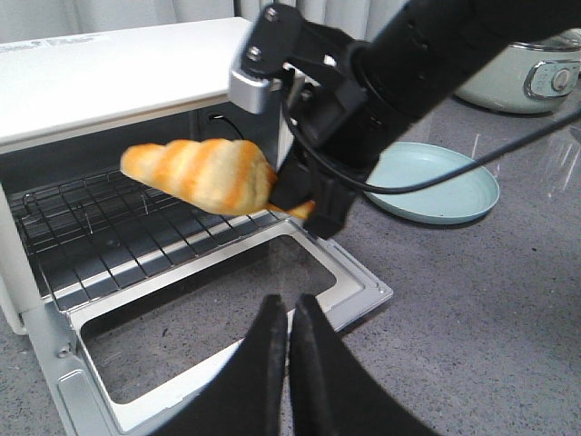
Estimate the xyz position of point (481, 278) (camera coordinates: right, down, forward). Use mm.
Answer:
(212, 87, 502)

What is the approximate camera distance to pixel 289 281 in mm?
475

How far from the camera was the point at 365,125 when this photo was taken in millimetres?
269

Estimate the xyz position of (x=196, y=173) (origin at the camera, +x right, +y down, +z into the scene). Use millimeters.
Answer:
(-69, -19, 328)

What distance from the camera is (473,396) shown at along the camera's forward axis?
1.253 feet

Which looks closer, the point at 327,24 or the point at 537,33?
the point at 537,33

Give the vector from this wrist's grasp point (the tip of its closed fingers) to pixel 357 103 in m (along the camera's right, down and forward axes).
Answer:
(0.039, -0.089, 0.143)

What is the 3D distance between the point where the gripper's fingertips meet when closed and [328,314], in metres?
0.295

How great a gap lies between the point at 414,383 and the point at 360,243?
0.183 m

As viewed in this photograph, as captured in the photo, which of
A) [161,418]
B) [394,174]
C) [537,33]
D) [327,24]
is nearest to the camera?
[537,33]

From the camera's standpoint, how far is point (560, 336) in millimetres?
441

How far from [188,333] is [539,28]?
0.355 meters

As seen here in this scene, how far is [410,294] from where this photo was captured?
47.5 cm

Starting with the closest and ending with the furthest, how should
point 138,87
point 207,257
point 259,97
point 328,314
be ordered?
point 259,97, point 138,87, point 328,314, point 207,257

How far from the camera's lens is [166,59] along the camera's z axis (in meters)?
0.421

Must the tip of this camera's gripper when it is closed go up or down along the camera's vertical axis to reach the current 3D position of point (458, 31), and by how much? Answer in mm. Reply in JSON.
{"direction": "up", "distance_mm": 114}

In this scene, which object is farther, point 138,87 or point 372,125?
point 138,87

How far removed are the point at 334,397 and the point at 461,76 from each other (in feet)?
0.689

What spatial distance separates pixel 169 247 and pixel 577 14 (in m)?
0.373

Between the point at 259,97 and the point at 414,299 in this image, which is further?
the point at 414,299

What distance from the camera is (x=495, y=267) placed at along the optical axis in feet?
1.699

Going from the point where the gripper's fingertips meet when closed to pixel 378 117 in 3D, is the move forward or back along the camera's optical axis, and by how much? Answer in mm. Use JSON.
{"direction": "forward", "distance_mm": 147}

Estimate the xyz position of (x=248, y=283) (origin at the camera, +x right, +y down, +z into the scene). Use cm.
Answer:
(-4.5, 8.8, 46.8)

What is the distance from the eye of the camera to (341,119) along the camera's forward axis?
269 mm

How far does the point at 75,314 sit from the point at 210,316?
116 millimetres

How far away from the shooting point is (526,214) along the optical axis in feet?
1.995

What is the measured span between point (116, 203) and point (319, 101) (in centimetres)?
32.2
